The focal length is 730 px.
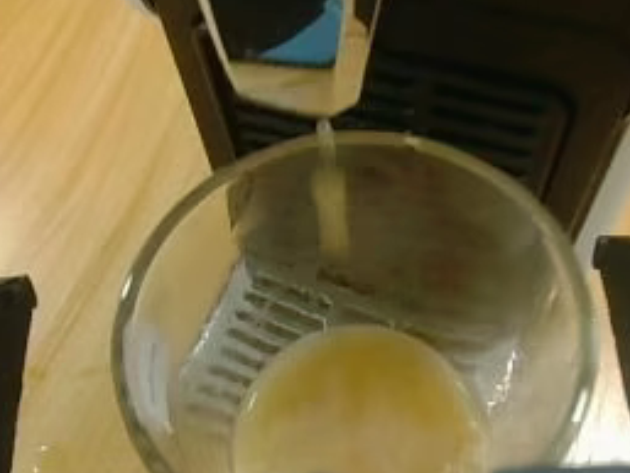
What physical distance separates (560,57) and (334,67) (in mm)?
47

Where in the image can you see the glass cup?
(361, 341)

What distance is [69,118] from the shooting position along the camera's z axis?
0.28 m

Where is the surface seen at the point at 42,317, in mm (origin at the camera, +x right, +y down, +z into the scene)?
(-89, 27, 237)

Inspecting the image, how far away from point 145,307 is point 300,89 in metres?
0.04

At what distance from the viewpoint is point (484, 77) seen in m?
0.13

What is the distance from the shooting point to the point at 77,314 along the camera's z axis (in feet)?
0.78

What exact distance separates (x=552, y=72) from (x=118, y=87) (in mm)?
206

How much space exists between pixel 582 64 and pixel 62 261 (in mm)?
185

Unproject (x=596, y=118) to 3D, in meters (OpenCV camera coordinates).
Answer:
(0.048, -0.020, 0.127)

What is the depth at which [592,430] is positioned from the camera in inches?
8.03

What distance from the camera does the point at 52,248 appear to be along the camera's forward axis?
25.2 cm

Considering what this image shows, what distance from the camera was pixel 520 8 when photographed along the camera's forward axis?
0.11 meters

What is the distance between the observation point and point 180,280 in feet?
0.38

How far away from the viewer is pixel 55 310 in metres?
0.24
